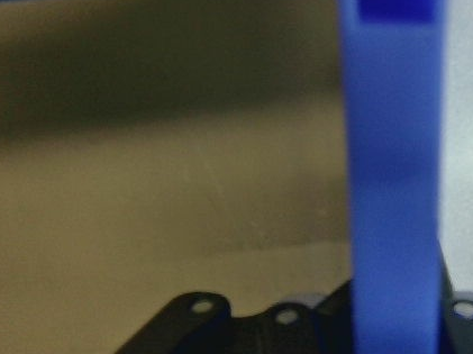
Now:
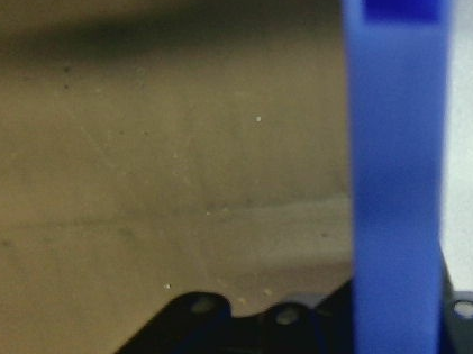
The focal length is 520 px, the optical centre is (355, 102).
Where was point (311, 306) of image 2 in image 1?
on the gripper
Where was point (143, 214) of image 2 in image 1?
hidden
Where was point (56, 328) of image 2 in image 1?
out of view
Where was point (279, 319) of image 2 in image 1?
on the gripper
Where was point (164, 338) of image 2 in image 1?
on the gripper
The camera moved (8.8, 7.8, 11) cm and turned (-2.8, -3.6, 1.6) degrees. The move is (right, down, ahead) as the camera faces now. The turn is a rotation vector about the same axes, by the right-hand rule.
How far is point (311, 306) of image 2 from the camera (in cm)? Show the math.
In image 1: it moves with the camera, so can't triangulate
Estimated depth ≈ 11.7 cm
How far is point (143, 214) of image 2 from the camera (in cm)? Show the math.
In image 1: hidden, so can't triangulate
Estimated depth ≈ 24.0 cm
